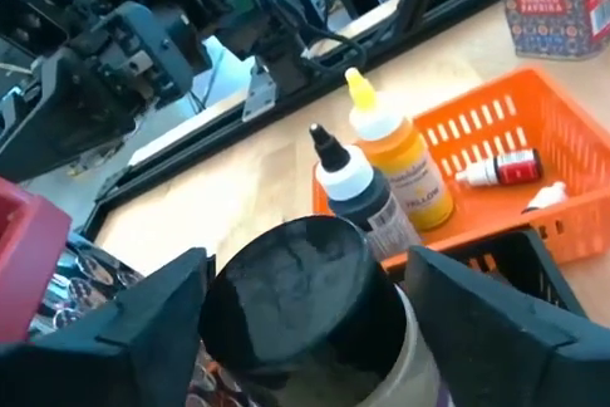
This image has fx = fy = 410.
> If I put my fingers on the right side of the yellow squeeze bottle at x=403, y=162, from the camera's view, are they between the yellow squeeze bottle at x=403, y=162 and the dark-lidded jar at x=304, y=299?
no
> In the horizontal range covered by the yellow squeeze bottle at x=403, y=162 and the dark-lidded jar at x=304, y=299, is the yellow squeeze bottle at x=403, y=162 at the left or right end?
right
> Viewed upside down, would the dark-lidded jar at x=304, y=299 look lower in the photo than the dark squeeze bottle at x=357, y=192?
no
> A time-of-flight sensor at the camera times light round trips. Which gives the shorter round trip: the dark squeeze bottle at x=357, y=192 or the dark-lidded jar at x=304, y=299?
the dark-lidded jar
